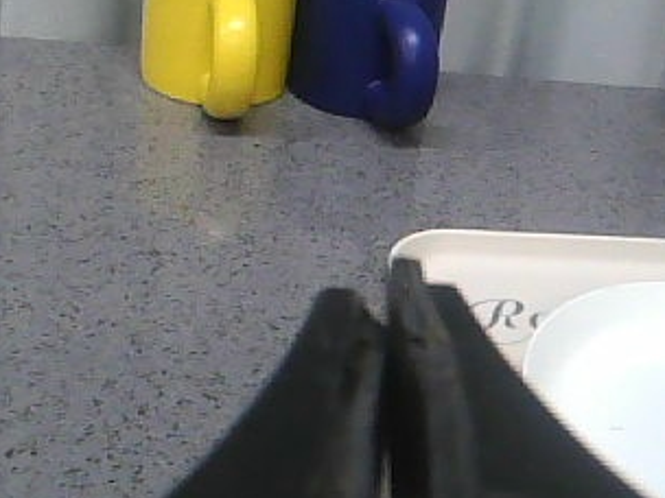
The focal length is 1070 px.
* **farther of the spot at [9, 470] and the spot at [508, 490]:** the spot at [9, 470]
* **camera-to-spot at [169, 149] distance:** 22 in
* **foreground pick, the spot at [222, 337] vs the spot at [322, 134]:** the spot at [222, 337]
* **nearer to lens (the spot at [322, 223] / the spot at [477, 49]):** the spot at [322, 223]
